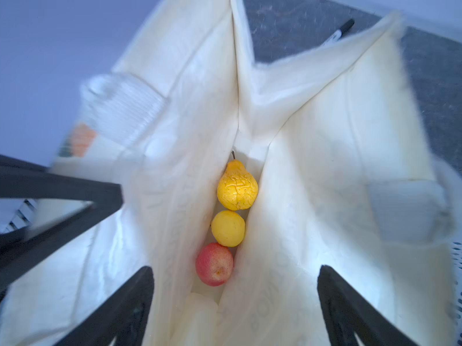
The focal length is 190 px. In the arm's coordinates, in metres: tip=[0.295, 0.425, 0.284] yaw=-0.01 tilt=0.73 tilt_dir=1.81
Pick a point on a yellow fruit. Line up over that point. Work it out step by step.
Yellow fruit: at (227, 228)
Spot straight below the gripper: (262, 235)
Offset right in the image ≈ -0.054 m
Offset up in the image ≈ 0.008 m
Image right, in the arm's axes = (cos(yaw), sin(yaw)) = (cos(-0.01), sin(-0.01)) = (1.000, -0.010)
Image up, in the arm's axes = (-sin(yaw), cos(yaw)) = (0.010, 1.000)
Move = offset right × image right + offset up × image up = -0.054 × (1.000, -0.010) + 0.008 × (0.010, 1.000) = (-0.054, 0.009) m
New position = tip + move = (0.295, 0.425) + (-0.054, 0.009) = (0.241, 0.434) m
Distance to move = √((-0.054)² + 0.009²) = 0.055 m
Lined up before the move (within 0.02 m)? 0.055 ≥ 0.02, so no
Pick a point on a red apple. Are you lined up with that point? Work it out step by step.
Red apple: at (214, 265)
Spot straight below the gripper: (262, 235)
Offset right in the image ≈ -0.074 m
Offset up in the image ≈ -0.042 m
Image right, in the arm's axes = (cos(yaw), sin(yaw)) = (cos(-0.01), sin(-0.01)) = (1.000, -0.010)
Image up, in the arm's axes = (-sin(yaw), cos(yaw)) = (0.010, 1.000)
Move = offset right × image right + offset up × image up = -0.074 × (1.000, -0.010) + (-0.042) × (0.010, 1.000) = (-0.074, -0.041) m
New position = tip + move = (0.295, 0.425) + (-0.074, -0.041) = (0.221, 0.384) m
Distance to move = √((-0.074)² + (-0.041)²) = 0.085 m
Lined up (within 0.02 m)? 0.085 ≥ 0.02, so no
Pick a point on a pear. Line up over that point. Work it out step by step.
Pear: at (236, 188)
Spot straight below the gripper: (262, 235)
Offset right in the image ≈ -0.038 m
Offset up in the image ≈ 0.067 m
Image right, in the arm's axes = (cos(yaw), sin(yaw)) = (cos(-0.01), sin(-0.01)) = (1.000, -0.010)
Image up, in the arm's axes = (-sin(yaw), cos(yaw)) = (0.010, 1.000)
Move = offset right × image right + offset up × image up = -0.038 × (1.000, -0.010) + 0.067 × (0.010, 1.000) = (-0.037, 0.067) m
New position = tip + move = (0.295, 0.425) + (-0.037, 0.067) = (0.258, 0.492) m
Distance to move = √((-0.037)² + 0.067²) = 0.077 m
Lined up before the move (within 0.02 m)? 0.077 ≥ 0.02, so no
